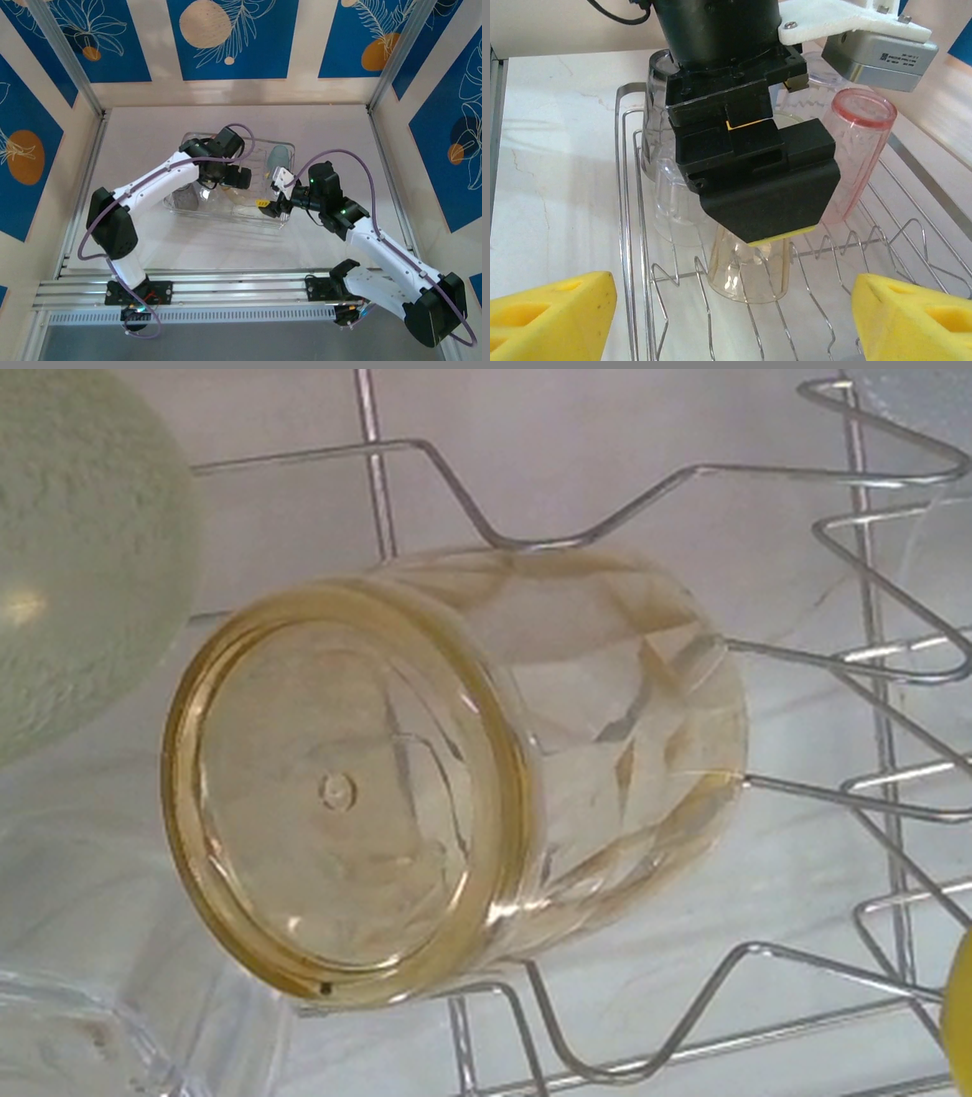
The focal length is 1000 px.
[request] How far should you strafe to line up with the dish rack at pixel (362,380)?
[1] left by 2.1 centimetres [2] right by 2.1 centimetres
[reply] 1
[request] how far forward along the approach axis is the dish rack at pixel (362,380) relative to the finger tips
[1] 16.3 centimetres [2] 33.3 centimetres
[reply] 1
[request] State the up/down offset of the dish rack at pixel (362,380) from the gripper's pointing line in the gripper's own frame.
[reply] up by 1.9 centimetres
